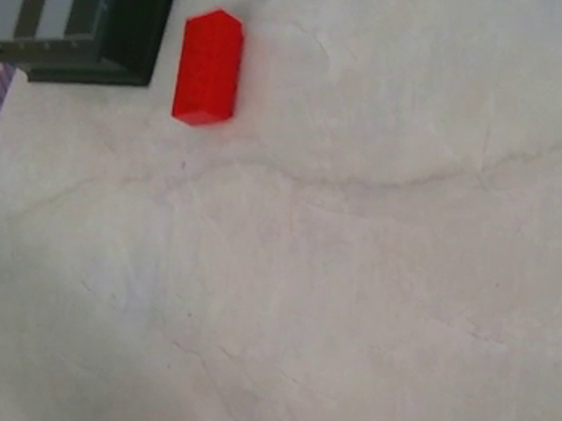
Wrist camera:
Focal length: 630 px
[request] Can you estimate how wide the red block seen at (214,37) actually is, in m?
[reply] 0.035 m.
